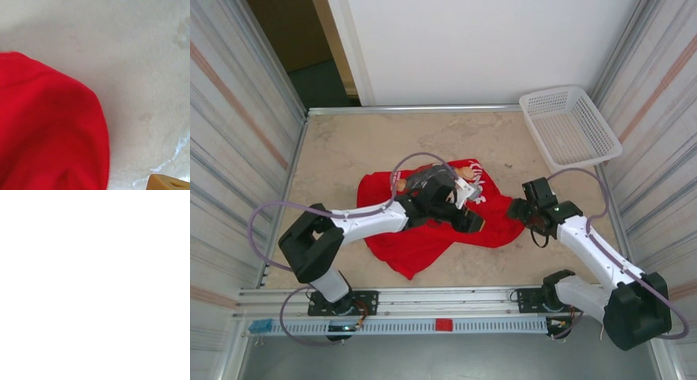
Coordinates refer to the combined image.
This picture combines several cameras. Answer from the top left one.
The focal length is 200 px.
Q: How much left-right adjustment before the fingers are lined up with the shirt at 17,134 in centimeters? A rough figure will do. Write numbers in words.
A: Left: three centimetres.
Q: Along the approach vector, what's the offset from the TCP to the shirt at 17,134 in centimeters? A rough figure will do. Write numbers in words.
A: Three centimetres.
